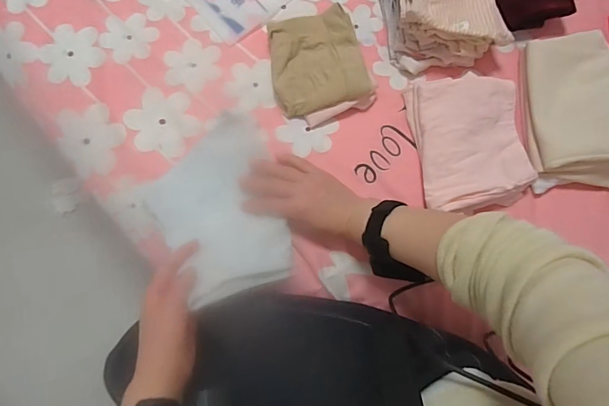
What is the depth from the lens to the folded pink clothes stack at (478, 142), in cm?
52.0
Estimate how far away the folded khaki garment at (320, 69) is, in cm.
54.1
